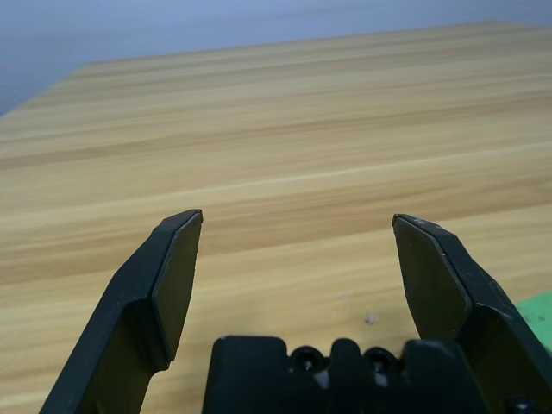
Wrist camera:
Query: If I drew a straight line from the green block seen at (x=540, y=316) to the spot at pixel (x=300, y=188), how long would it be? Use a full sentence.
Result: The distance from the green block seen at (x=540, y=316) to the spot at pixel (x=300, y=188) is 173 mm.
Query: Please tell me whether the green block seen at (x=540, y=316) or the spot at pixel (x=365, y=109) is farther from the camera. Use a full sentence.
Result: Of the two, the green block seen at (x=540, y=316) and the spot at pixel (x=365, y=109), the farther is the spot at pixel (x=365, y=109).
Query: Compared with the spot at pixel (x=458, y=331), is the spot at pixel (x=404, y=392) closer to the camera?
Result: Yes.
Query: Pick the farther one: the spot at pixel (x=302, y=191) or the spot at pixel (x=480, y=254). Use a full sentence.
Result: Of the spot at pixel (x=302, y=191) and the spot at pixel (x=480, y=254), the one farther from the camera is the spot at pixel (x=302, y=191).
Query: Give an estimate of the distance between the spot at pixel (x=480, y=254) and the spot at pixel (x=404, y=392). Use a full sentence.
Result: The distance separating the spot at pixel (x=480, y=254) and the spot at pixel (x=404, y=392) is roughly 171 mm.
